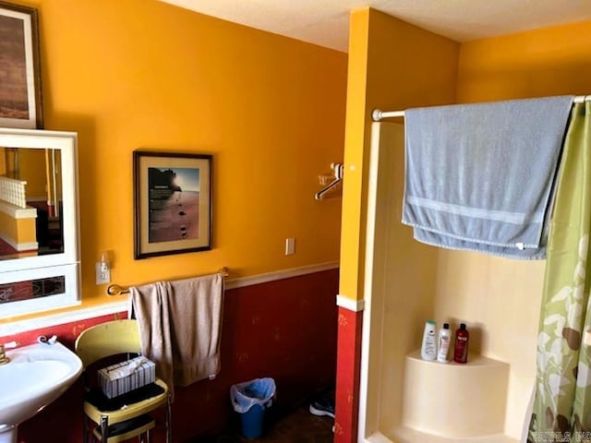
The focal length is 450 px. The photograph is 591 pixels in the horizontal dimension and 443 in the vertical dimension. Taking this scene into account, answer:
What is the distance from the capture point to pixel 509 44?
2.37 m

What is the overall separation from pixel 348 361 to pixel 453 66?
5.59ft

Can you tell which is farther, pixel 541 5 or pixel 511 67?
pixel 511 67

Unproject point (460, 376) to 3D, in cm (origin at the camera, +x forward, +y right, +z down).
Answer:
(234, 85, 80)

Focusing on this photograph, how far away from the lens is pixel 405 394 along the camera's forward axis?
7.98 ft

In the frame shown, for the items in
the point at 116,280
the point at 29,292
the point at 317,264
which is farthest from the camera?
the point at 317,264

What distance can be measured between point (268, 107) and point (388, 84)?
73 centimetres

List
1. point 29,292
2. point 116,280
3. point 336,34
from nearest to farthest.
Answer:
1. point 29,292
2. point 116,280
3. point 336,34

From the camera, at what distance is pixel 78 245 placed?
6.29 feet

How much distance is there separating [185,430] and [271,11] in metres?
2.21

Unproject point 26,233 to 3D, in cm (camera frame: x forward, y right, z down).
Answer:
(179, -107, 5)

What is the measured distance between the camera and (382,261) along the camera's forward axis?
7.32ft

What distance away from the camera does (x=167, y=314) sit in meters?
2.23

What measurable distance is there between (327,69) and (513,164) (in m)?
1.45

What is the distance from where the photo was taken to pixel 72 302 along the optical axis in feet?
6.34

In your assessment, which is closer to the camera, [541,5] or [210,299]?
[541,5]

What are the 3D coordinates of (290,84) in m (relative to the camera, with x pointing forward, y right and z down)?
(2.66, -0.03, -0.80)

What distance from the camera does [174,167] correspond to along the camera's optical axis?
7.31 feet

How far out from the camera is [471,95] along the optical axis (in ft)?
8.25

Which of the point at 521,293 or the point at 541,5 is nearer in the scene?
the point at 541,5

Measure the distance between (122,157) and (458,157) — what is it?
1495mm

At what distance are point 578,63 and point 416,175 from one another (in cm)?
97

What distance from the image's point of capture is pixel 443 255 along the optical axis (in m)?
2.58
